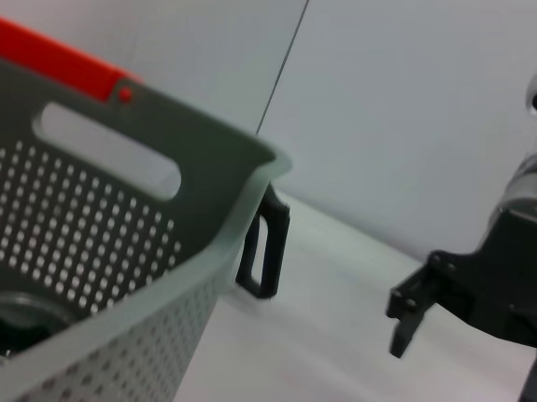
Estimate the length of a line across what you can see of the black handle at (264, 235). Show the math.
Actual span ≈ 9.9 cm
Edges: (254, 296), (273, 190)
Apparent span = √((273 − 254)² + (296 − 190)²) = 108 px
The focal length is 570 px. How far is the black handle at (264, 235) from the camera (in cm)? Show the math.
Distance from the camera = focal length × actual span / apparent span = 570 × 9.9 / 108 = 52.2 cm
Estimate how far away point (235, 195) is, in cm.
32.9
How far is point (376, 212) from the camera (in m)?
0.894
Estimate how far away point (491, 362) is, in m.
0.626
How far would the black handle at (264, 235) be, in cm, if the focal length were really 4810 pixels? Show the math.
Distance from the camera = focal length × actual span / apparent span = 4810 × 9.9 / 108 = 440.9 cm
